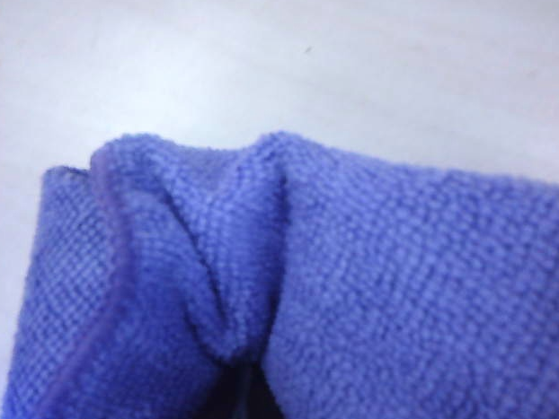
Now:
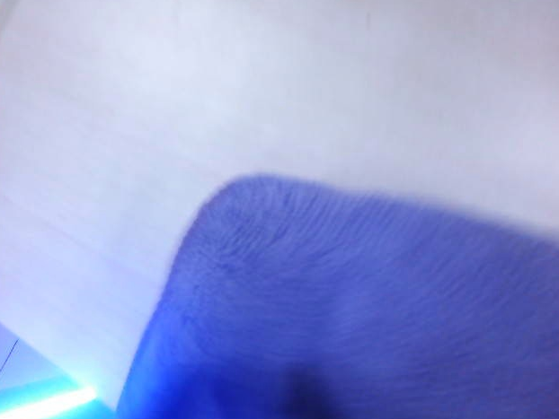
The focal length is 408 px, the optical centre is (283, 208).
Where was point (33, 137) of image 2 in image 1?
out of view
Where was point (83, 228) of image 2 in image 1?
out of view
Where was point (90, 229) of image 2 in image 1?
out of view
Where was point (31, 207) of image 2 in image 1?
out of view
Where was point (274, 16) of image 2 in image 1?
out of view
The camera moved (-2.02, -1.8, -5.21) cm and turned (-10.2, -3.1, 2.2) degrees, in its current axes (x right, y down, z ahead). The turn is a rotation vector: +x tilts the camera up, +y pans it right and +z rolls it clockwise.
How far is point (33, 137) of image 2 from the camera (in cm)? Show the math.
Match in image 1: out of view, so can't triangulate
Depth: about 18.8 cm
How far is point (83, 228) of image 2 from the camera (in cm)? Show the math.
Match in image 1: out of view, so can't triangulate
Depth: about 17.8 cm
